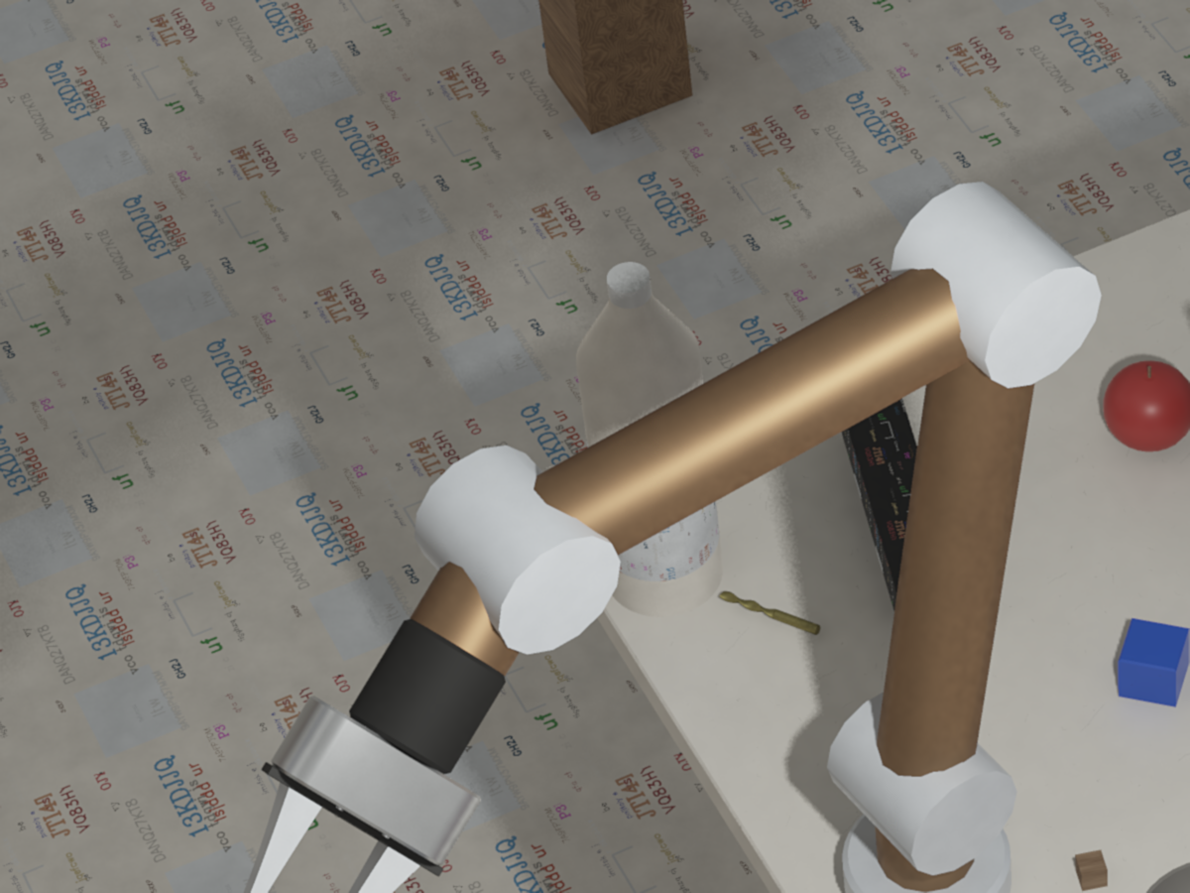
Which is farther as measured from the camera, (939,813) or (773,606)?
(773,606)

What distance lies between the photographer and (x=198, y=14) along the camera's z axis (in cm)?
492.3

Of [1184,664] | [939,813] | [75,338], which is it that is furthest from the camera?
[75,338]

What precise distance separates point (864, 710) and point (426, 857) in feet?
1.386

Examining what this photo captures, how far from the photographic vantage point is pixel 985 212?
2.731 m

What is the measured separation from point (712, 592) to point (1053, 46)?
5.217 ft

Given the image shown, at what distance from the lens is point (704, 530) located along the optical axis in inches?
128.55

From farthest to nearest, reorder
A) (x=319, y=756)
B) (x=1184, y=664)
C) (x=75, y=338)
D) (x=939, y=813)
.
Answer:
(x=75, y=338), (x=1184, y=664), (x=939, y=813), (x=319, y=756)

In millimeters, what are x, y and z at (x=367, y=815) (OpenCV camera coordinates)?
(-138, 223, 2707)

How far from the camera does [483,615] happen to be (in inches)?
106.69

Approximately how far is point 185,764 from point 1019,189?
1.081m

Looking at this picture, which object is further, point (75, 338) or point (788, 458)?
point (75, 338)

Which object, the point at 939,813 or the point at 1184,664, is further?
the point at 1184,664

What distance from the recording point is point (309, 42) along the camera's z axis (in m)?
4.875

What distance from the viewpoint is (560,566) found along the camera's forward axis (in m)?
2.701

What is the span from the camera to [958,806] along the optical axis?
298.9 centimetres

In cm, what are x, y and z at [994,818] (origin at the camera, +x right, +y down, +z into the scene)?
(26.9, 25.1, 302.4)

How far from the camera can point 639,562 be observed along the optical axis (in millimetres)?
3268

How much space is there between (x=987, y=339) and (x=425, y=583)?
1685mm

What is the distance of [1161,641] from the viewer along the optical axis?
319.4cm

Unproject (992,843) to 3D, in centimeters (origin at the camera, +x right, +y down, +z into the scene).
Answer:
(27.4, 27.4, 309.4)

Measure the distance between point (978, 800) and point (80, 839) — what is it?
4.487ft

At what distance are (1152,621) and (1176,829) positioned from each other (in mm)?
162
